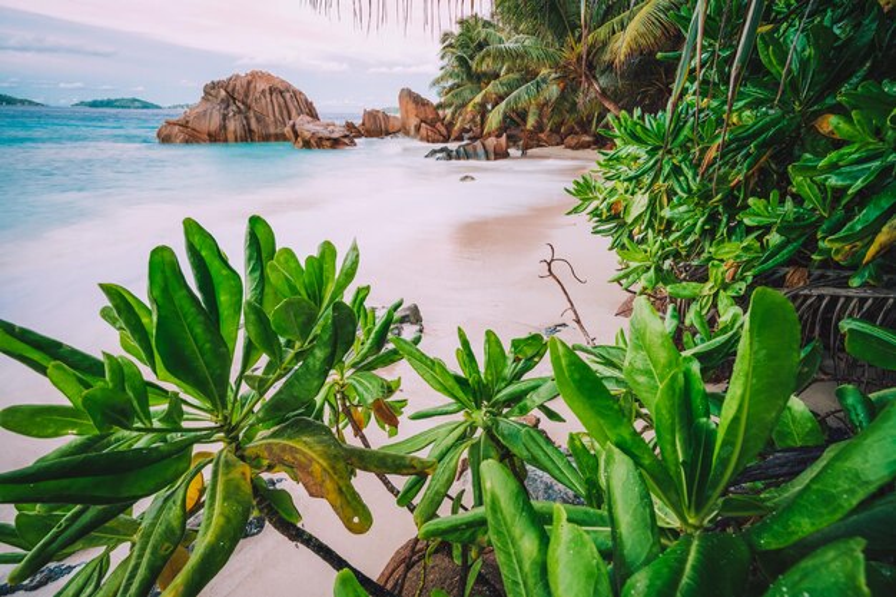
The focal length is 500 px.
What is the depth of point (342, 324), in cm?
116.5
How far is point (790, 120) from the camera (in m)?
1.591
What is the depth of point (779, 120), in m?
1.584
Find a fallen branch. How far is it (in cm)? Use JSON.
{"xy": [564, 291], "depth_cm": 176.1}
